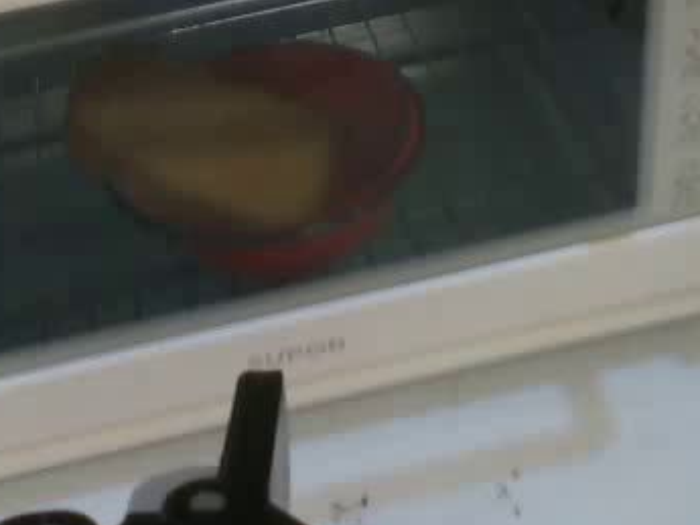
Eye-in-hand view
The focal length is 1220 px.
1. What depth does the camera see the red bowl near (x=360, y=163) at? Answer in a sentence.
That's 50.7 cm.
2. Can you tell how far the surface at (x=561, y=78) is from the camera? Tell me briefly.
49.7 cm.
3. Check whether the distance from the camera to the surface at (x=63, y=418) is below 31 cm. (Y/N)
N.
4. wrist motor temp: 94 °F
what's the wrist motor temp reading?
94 °F
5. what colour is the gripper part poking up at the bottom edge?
black
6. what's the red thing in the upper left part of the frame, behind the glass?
a red bowl
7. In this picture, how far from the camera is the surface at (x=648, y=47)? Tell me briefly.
Around 48.9 cm.
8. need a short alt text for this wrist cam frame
Blurry view of a red bowl inside a white oven
